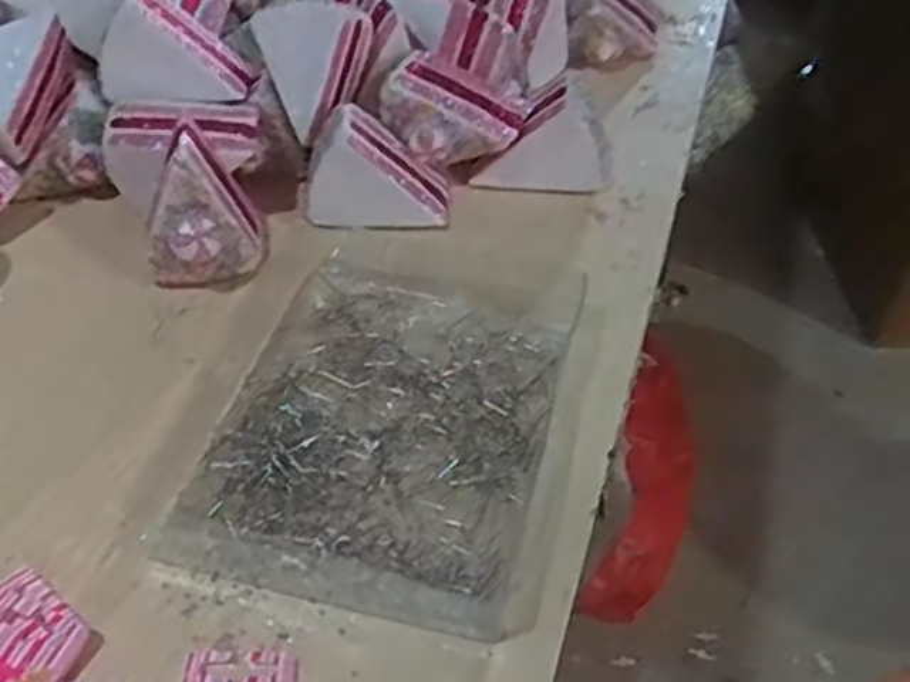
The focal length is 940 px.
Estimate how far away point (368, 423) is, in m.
0.49
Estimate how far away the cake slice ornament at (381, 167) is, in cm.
59.0
